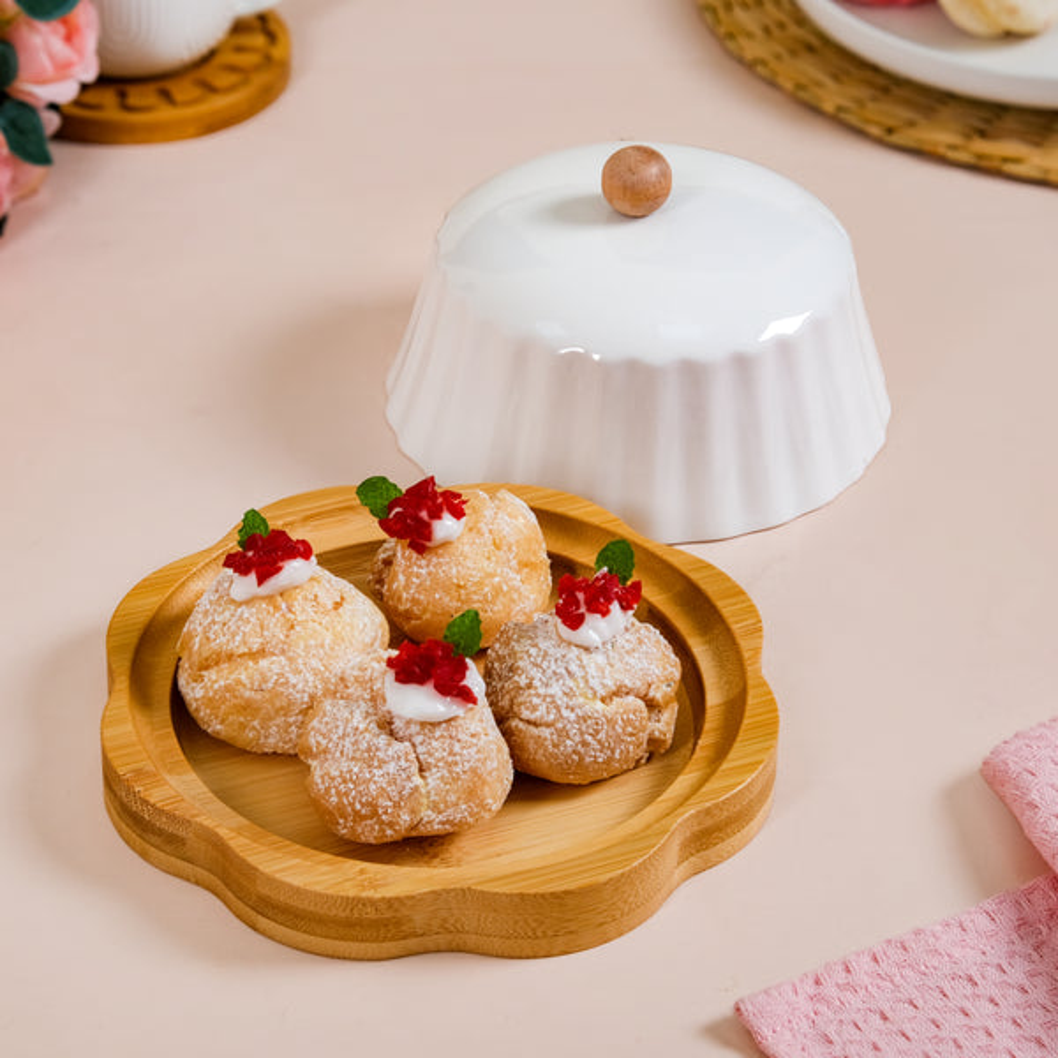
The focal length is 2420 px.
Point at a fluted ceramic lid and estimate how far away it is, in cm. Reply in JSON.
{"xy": [646, 263], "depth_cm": 85.1}
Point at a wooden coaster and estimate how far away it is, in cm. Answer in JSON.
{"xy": [189, 92], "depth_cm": 115.0}
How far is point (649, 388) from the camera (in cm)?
84.6
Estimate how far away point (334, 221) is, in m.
1.08
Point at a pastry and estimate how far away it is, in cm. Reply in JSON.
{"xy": [270, 640], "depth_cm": 76.3}
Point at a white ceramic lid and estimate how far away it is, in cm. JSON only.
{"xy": [644, 348], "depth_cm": 84.0}
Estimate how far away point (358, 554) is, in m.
0.85
